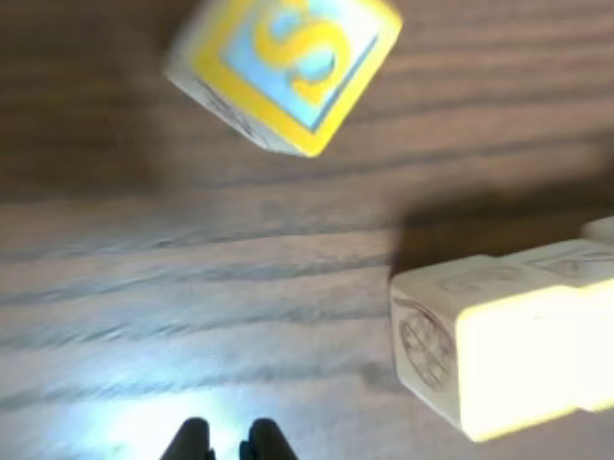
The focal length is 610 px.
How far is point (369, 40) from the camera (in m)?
0.110
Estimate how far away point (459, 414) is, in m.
0.132
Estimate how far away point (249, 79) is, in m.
0.106
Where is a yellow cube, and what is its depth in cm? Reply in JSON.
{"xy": [483, 315], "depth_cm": 12.7}
